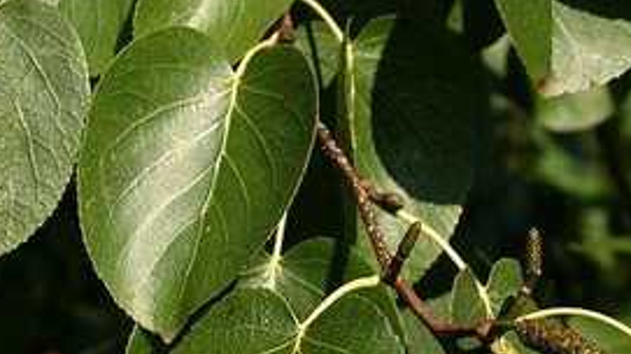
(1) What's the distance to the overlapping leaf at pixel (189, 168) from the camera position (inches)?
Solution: 21.8 inches
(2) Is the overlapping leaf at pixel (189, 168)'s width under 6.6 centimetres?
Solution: Yes
